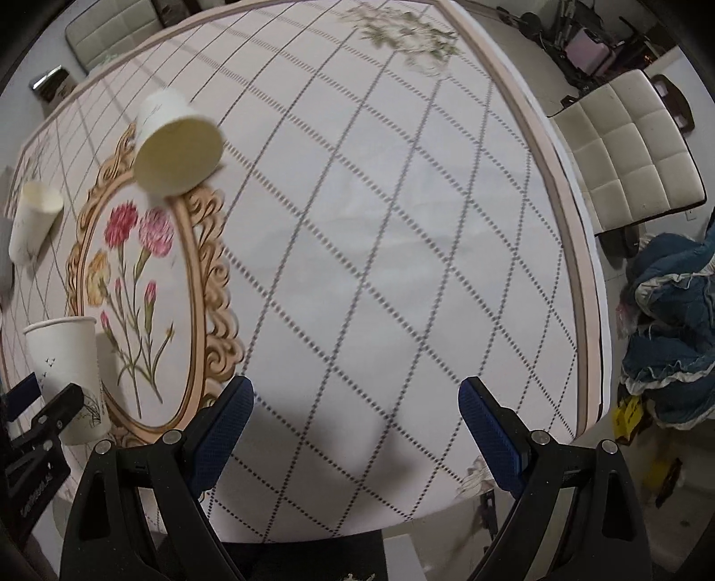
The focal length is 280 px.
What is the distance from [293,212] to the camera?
7.63 inches

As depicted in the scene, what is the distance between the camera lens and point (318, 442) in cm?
19.0

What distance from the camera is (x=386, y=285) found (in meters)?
0.198

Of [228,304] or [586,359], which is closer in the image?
[228,304]

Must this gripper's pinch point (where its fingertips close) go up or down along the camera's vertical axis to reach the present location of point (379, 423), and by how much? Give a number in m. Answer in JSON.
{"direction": "down", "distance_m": 0.053}

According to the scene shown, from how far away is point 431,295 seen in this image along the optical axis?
20.1cm

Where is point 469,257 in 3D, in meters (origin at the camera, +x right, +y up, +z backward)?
(0.091, 0.037, -0.205)

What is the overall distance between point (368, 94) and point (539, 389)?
0.318 meters

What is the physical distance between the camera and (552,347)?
8.29 inches

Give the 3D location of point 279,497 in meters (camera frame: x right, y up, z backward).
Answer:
(-0.064, -0.163, -0.184)

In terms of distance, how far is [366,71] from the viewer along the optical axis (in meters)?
0.204

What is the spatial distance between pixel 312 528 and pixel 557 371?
0.897 feet

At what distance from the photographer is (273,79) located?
19.5 cm

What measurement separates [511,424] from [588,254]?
26.8cm

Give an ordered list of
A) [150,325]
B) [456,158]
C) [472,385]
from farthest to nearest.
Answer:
[456,158], [150,325], [472,385]

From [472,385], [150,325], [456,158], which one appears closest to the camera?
[472,385]

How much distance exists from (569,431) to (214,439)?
1.078 feet

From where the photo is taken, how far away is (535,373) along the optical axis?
20.8 cm

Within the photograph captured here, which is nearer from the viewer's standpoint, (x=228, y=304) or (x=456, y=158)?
(x=228, y=304)

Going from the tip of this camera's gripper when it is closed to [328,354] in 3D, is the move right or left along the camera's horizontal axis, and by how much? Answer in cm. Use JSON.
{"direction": "left", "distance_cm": 2.0}

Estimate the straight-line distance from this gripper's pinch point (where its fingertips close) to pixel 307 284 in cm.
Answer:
8.8

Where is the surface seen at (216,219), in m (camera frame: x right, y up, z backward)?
(-0.108, 0.066, -0.188)

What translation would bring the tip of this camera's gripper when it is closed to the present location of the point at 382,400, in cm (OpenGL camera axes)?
(1.9, -3.5, -6.6)

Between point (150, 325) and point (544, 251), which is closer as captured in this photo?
point (150, 325)

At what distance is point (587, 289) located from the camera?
21.7 cm

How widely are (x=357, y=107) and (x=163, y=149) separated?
165 mm

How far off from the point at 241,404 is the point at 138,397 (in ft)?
0.557
